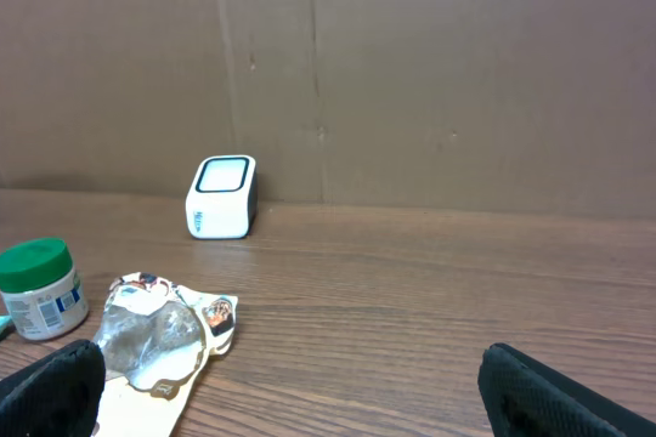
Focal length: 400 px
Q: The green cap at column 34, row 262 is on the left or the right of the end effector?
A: Left.
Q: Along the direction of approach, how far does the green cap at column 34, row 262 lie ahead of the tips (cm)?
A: 24.6 centimeters.
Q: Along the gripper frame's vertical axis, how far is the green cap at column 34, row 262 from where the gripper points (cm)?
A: Down by 12.3 centimeters.
